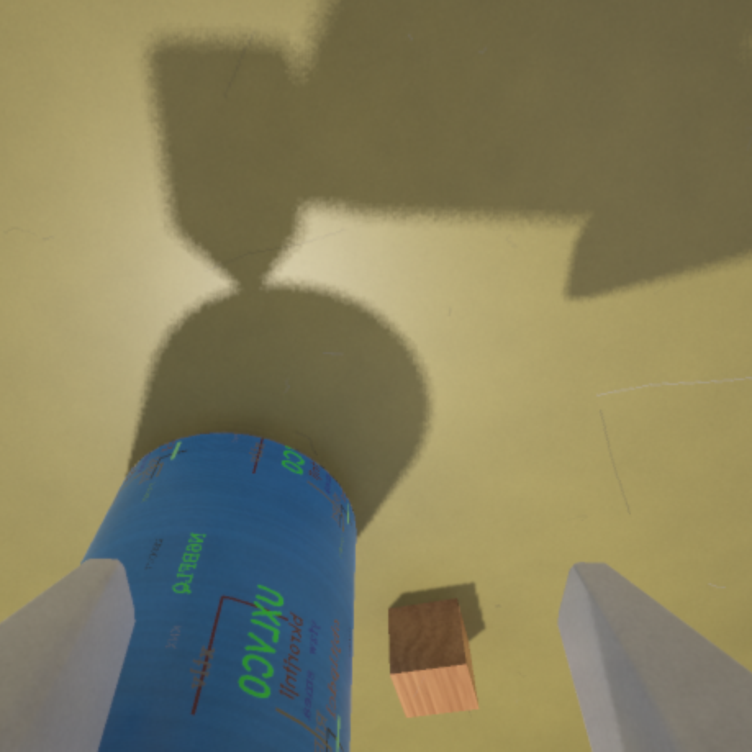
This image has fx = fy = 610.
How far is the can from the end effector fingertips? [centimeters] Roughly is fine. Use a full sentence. Right now, the can is 3cm from the gripper tips.
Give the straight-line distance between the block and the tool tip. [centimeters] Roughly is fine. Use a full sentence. The block sits 11cm from the gripper's fingertips.
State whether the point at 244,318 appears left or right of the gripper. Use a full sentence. Horizontally, the point at 244,318 is offset from the gripper to the left.
